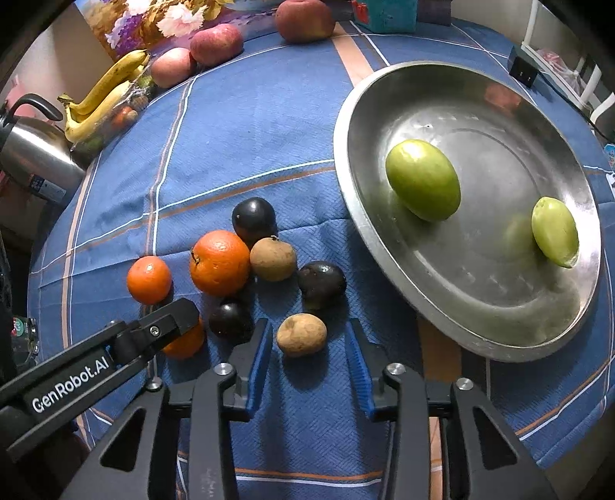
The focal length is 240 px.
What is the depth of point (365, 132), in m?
0.14
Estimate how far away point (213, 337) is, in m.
0.14
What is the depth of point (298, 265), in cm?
14.2
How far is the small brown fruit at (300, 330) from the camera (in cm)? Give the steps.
Real size ≈ 2.2 cm
Endpoints: (297, 313), (305, 355)
Apparent size = √((305 - 297)² + (355 - 313)²) = 43 px
Depth = focal length · real size / apparent size = 240 · 2.2 / 43 = 12.3 cm
